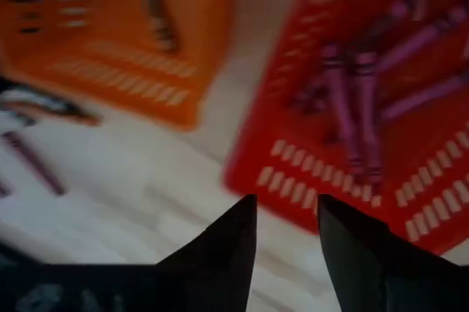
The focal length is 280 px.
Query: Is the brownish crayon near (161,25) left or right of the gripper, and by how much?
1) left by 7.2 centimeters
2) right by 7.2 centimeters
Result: 1)
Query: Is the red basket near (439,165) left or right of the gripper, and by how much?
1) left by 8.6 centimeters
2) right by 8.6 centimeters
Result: 2)
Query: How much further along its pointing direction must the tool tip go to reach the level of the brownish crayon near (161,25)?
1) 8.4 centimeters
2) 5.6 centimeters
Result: 1)
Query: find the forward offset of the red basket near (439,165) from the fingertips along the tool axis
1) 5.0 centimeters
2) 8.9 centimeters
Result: 1)
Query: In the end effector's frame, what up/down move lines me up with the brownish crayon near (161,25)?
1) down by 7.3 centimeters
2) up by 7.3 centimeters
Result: 2)
